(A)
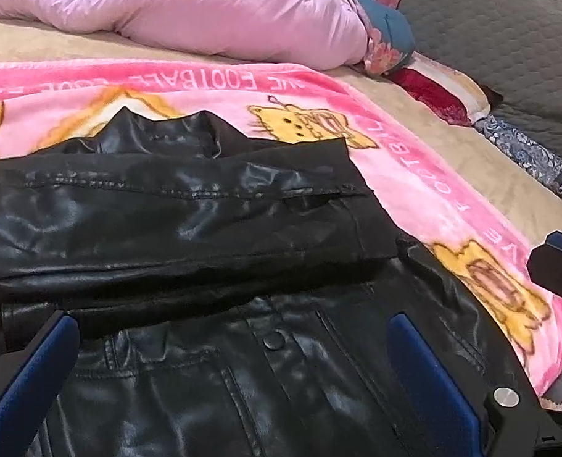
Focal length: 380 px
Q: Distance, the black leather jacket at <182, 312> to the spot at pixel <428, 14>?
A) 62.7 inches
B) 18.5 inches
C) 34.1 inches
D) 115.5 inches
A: A
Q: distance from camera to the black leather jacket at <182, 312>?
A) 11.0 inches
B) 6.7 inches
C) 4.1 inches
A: A
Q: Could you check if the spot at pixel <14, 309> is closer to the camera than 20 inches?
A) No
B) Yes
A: B
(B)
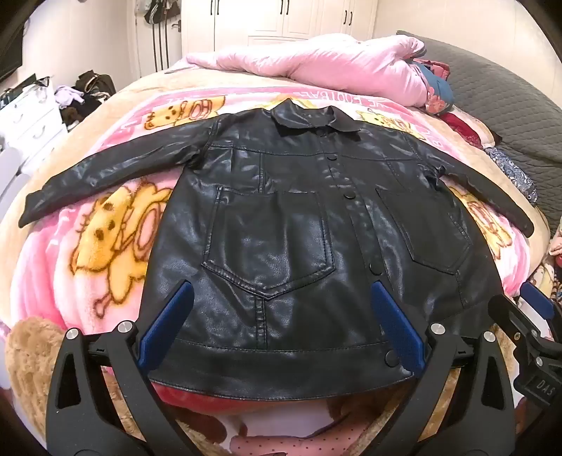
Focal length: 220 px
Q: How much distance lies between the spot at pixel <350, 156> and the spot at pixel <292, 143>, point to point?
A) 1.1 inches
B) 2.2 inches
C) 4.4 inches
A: C
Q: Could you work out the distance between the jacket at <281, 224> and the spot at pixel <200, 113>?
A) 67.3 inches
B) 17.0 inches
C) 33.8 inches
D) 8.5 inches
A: B
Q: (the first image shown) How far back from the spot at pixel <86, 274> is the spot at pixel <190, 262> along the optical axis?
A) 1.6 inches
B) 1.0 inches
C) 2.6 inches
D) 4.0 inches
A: A
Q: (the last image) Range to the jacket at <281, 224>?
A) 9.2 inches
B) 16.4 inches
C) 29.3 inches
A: A
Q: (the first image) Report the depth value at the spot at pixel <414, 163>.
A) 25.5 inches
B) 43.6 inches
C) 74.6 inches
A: A
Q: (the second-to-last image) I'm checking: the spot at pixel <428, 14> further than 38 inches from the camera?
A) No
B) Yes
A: B
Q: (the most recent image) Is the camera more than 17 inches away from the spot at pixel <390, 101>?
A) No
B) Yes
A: B
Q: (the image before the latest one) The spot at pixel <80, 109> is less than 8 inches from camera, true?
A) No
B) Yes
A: A
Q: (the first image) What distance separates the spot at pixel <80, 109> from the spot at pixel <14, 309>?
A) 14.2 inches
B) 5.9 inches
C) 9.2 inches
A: A
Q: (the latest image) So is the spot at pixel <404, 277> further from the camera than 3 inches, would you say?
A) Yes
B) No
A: A
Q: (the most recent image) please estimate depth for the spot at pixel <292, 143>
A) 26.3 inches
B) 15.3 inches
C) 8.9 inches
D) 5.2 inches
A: B
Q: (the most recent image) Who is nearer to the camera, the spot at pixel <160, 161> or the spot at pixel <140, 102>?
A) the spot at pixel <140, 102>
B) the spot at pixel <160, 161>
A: B
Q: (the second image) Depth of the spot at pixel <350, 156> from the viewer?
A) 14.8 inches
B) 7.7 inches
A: A
